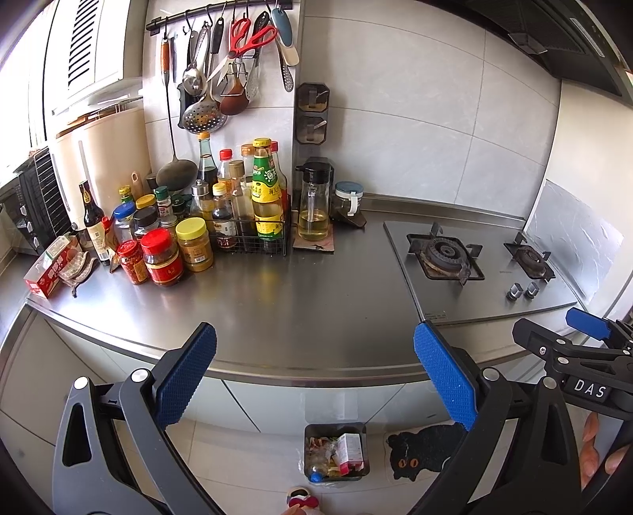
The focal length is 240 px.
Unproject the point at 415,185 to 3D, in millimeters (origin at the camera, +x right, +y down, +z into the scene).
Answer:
(345, -242, 775)

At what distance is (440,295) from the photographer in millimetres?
491

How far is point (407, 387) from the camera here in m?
0.449

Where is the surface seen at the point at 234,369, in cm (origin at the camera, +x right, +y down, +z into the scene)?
(-13.2, 18.3, 34.4)

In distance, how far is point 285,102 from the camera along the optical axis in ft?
1.660

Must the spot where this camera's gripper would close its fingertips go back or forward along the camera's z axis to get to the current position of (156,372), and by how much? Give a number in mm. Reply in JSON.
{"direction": "back", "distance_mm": 64}

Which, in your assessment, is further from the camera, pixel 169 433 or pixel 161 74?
pixel 169 433

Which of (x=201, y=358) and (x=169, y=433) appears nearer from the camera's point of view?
(x=201, y=358)

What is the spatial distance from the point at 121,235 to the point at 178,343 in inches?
12.76

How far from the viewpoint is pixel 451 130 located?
2.110ft

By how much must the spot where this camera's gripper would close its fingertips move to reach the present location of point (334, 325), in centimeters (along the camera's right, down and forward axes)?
(3.2, 9.3, 30.2)

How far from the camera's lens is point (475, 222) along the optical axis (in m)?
0.821

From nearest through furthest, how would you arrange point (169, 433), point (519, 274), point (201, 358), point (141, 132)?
1. point (201, 358)
2. point (141, 132)
3. point (519, 274)
4. point (169, 433)

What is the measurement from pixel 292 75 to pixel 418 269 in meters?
0.553

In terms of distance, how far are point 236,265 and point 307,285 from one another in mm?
176

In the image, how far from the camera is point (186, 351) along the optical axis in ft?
0.261

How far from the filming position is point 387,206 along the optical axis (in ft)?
2.643

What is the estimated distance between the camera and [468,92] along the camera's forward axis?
0.550 meters

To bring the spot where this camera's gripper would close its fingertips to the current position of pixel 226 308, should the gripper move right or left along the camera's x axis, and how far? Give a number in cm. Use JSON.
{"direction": "left", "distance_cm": 17.5}

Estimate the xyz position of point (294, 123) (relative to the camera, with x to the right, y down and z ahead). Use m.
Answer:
(-0.058, -0.347, 0.573)

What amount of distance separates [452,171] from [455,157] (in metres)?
0.054

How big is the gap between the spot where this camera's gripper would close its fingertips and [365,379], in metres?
0.287

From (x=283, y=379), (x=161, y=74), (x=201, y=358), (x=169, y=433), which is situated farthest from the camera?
(x=169, y=433)

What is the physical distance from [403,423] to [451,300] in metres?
0.617

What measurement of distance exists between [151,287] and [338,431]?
726 millimetres

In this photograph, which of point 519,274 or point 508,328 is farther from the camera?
point 519,274

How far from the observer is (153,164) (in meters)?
0.574
